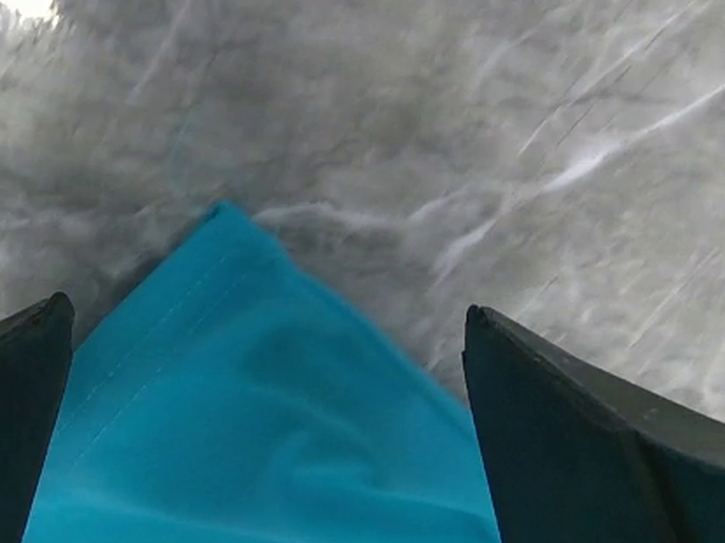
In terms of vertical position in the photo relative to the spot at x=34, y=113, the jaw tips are further down.
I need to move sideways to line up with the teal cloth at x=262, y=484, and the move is 0.002 meters left.
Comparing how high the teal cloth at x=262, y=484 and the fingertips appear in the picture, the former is lower.
